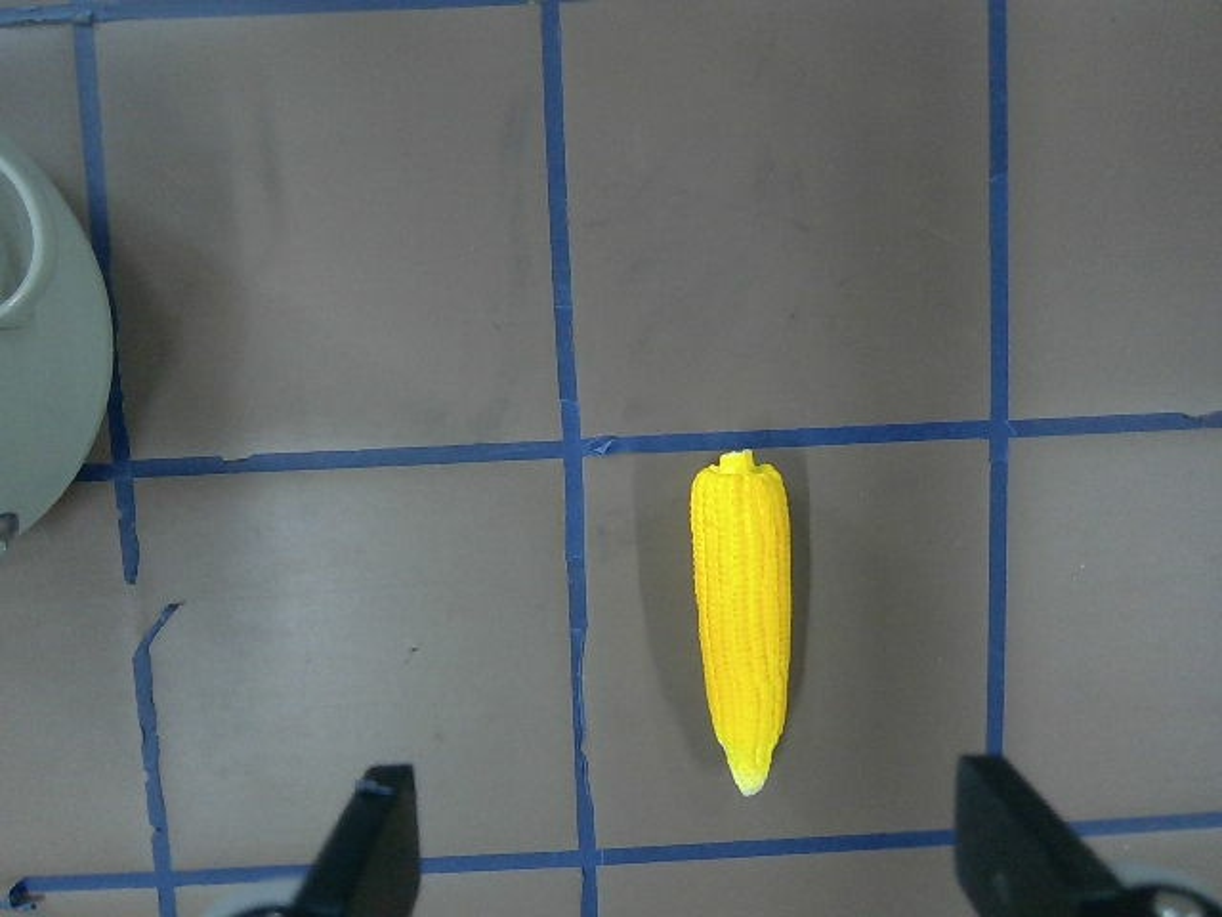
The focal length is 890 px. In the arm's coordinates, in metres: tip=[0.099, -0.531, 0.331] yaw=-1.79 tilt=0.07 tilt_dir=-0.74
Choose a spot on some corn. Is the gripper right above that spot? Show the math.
Corn: pixel (739, 511)
Where the gripper would land: (623, 538)
Offset right in the image ≈ 0.058 m
Offset up in the image ≈ 0.018 m
Image right, in the arm's axes = (cos(yaw), sin(yaw)) = (cos(-1.79), sin(-1.79)) = (-0.217, -0.976)
Image up, in the arm's axes = (-sin(yaw), cos(yaw)) = (0.976, -0.217)
Move = offset right * image right + offset up * image up = 0.058 * (-0.217, -0.976) + 0.018 * (0.976, -0.217) = (0.005, -0.061) m
Goal = tip + move = (0.099, -0.531) + (0.005, -0.061) = (0.104, -0.592) m
Length of the move = sqrt(0.005^2 + (-0.061)^2) = 0.061 m
Lined up (within 0.02 m)? 0.061 >= 0.02, so no
